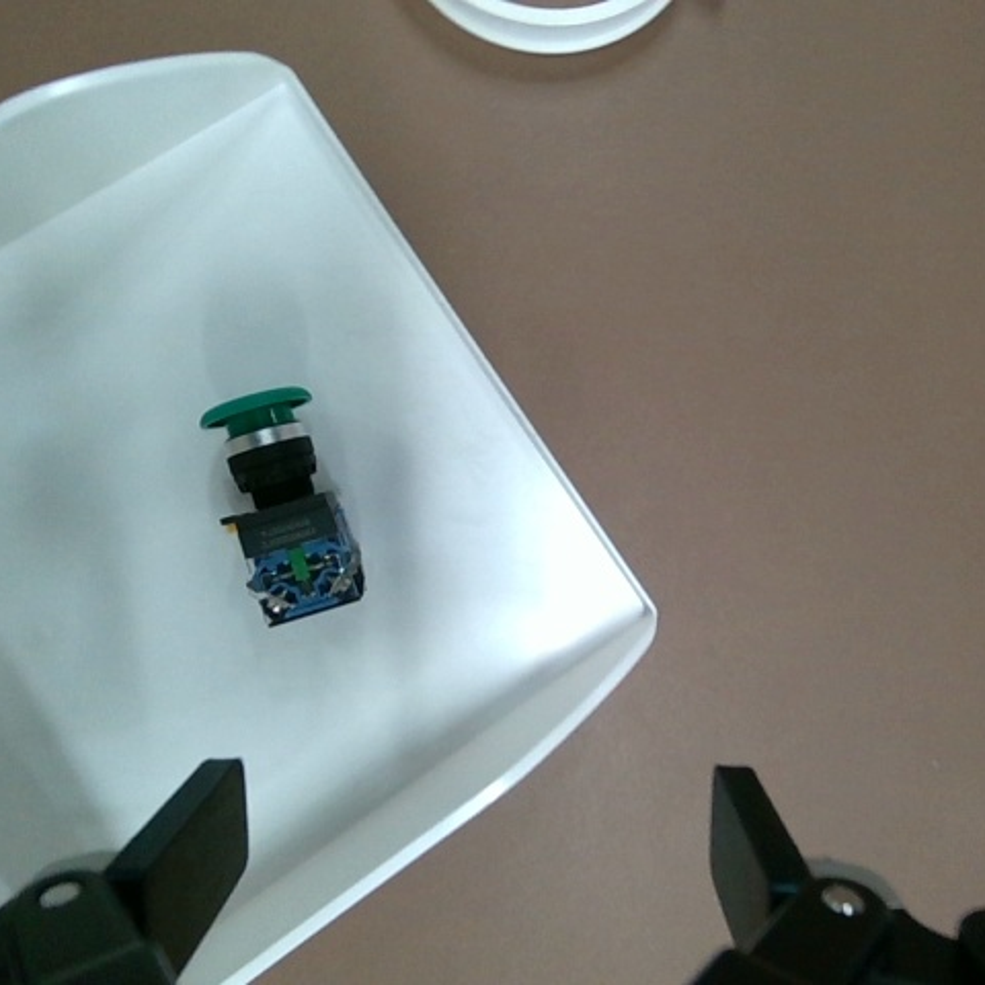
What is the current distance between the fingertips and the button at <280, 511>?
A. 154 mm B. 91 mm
A. 154 mm
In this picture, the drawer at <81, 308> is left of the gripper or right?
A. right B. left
B. left
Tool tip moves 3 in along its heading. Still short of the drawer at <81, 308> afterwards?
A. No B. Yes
B. Yes
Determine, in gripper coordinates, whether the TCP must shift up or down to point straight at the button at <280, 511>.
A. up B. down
A. up
